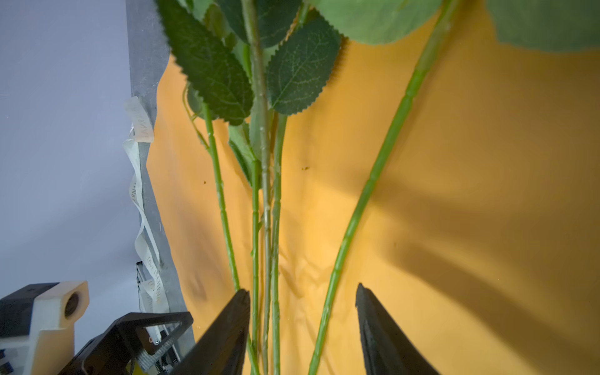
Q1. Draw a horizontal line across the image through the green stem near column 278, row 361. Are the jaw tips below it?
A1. no

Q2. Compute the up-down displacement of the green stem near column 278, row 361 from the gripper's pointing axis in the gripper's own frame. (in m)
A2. down by 0.125 m

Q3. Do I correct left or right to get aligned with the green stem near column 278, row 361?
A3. left

